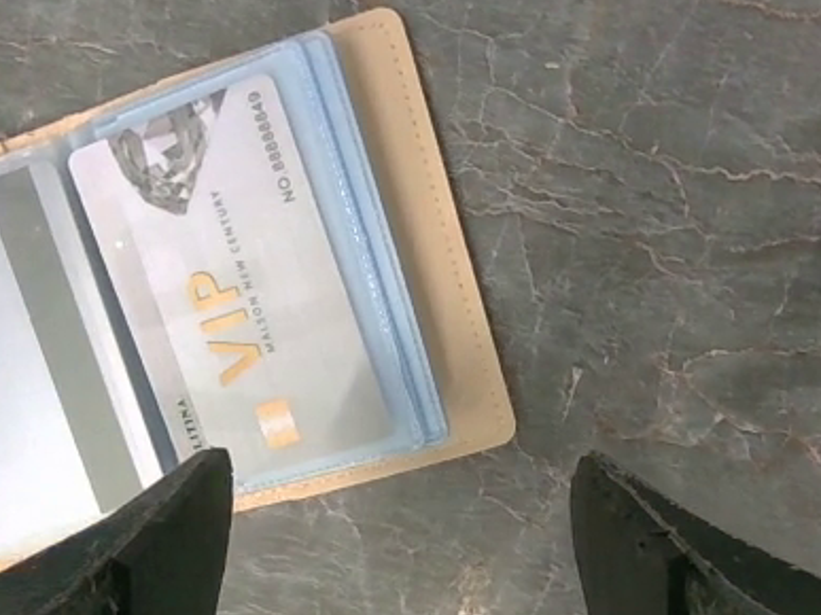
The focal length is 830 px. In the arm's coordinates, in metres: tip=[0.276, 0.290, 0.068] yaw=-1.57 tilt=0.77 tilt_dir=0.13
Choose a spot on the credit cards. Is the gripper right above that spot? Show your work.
Credit cards: at (245, 306)
Where the gripper would land: (423, 420)
Error right in the image ≈ -0.044 m
Error up in the image ≈ 0.027 m
Image right, in the arm's axes = (cos(yaw), sin(yaw)) = (cos(-1.57), sin(-1.57)) = (0.001, -1.000)
Image up, in the arm's axes = (-sin(yaw), cos(yaw)) = (1.000, 0.001)
Move = error right × image right + error up × image up = -0.044 × (0.001, -1.000) + 0.027 × (1.000, 0.001) = (0.027, 0.044) m
Target = tip + move = (0.276, 0.290) + (0.027, 0.044) = (0.303, 0.334) m
Length of the move = √(0.027² + 0.044²) = 0.052 m
Lined up (within 0.02 m)? 0.052 ≥ 0.02, so no
